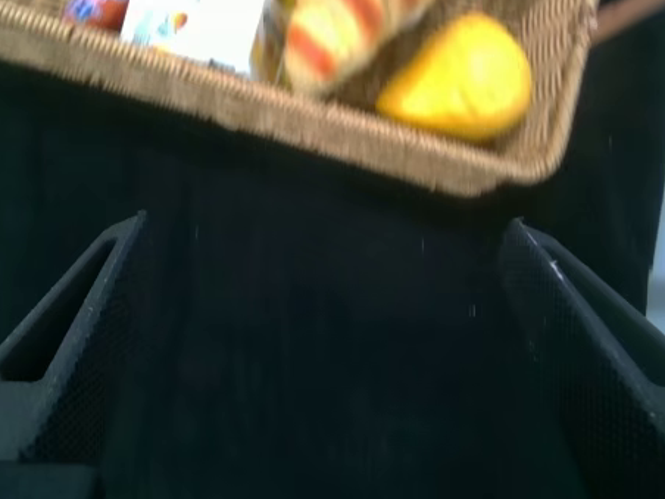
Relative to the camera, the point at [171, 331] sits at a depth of 0.29 meters.
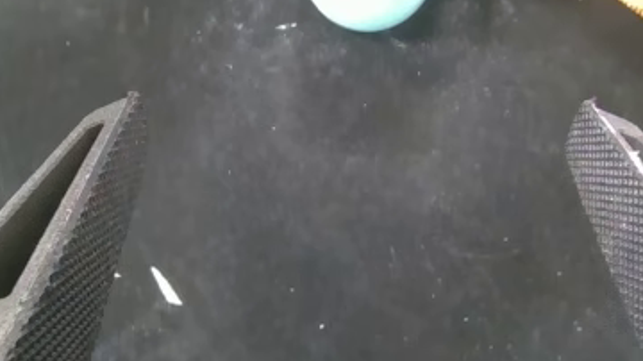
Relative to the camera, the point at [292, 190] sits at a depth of 0.28 meters.
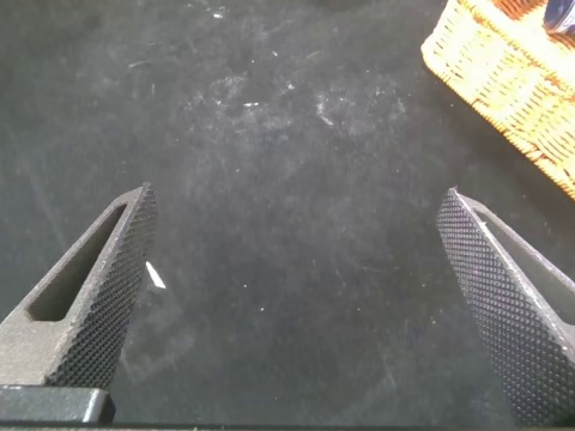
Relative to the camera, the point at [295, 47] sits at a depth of 0.33 meters.
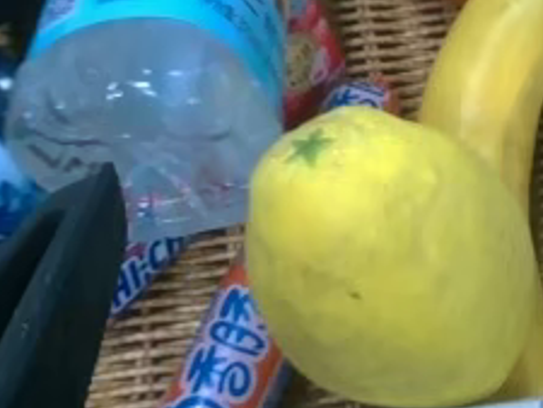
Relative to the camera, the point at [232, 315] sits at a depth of 0.22 meters.
